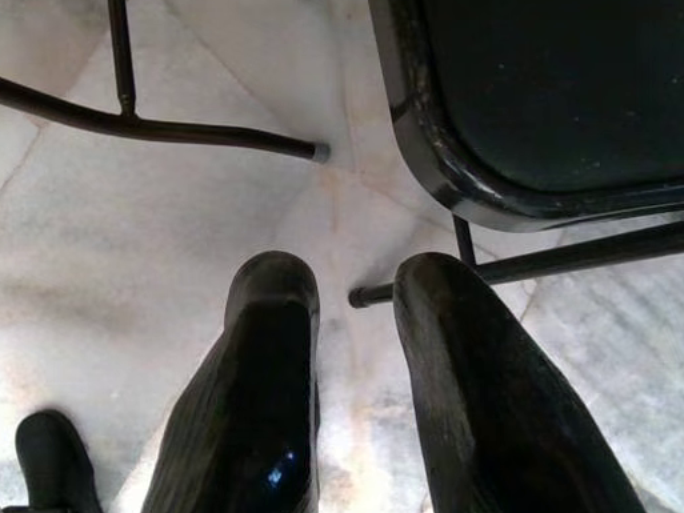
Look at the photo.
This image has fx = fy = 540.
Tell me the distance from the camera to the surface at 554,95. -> 25.8 centimeters
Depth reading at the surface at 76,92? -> 65.6 centimeters
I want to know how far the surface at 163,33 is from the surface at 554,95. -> 56.0 centimeters
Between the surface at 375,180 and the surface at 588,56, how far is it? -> 41.0 centimeters
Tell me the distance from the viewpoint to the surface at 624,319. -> 67.6 centimeters
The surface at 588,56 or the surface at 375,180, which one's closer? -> The surface at 588,56
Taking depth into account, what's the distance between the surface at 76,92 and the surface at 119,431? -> 41.8 centimeters
